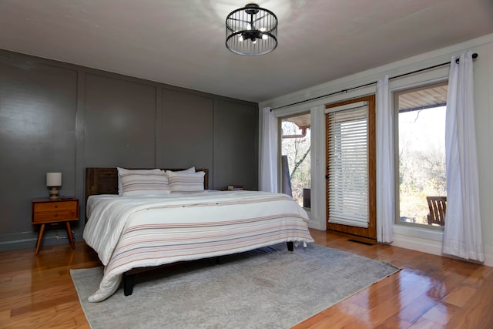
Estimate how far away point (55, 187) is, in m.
3.424
